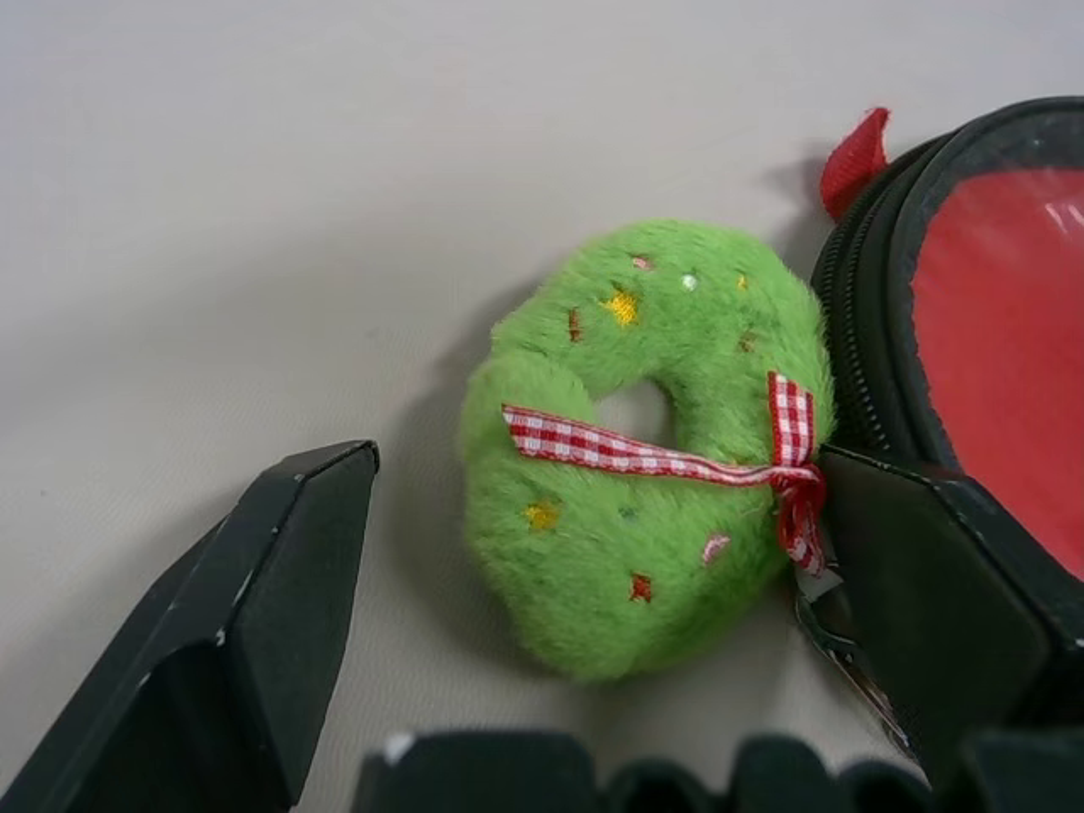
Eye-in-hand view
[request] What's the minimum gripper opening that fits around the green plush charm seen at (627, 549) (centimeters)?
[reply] 5.6 cm.
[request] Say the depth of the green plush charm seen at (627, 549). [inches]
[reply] 3.5 in.
